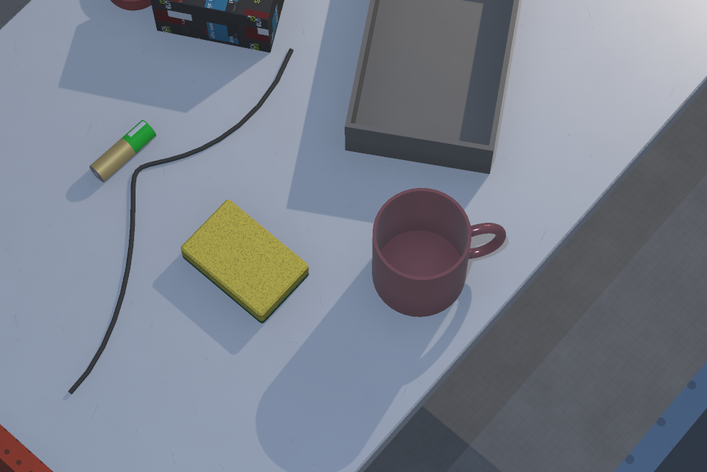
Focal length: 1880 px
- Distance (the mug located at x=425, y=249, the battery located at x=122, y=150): 0.31 m.
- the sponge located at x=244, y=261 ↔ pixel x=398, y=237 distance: 0.15 m.
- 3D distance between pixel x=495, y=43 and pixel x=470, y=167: 0.14 m.
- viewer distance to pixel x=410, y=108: 1.86 m.
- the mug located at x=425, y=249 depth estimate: 1.81 m.
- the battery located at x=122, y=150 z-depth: 1.83 m.
